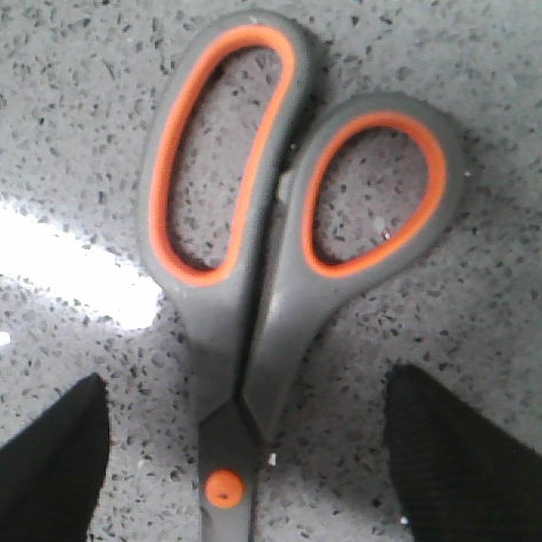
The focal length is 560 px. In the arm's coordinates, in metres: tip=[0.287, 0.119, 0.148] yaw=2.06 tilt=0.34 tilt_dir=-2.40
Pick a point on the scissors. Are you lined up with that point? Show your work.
Scissors: at (254, 310)
Spot straight below the gripper: (263, 382)
Offset right in the picture ≈ -0.001 m
Offset up in the picture ≈ 0.019 m
Picture right, in the arm's axes = (cos(yaw), sin(yaw)) = (cos(2.06), sin(2.06)) = (-0.470, 0.883)
Picture up, in the arm's axes = (-sin(yaw), cos(yaw)) = (-0.883, -0.470)
Move = offset right × picture right + offset up × picture up = -0.001 × (-0.470, 0.883) + 0.019 × (-0.883, -0.470) = (-0.016, -0.010) m
Target = tip + move = (0.287, 0.119) + (-0.016, -0.010) = (0.271, 0.109) m
Distance to move = √((-0.016)² + (-0.010)²) = 0.019 m
Lined up (within 0.02 m)? 0.019 < 0.02, so yes
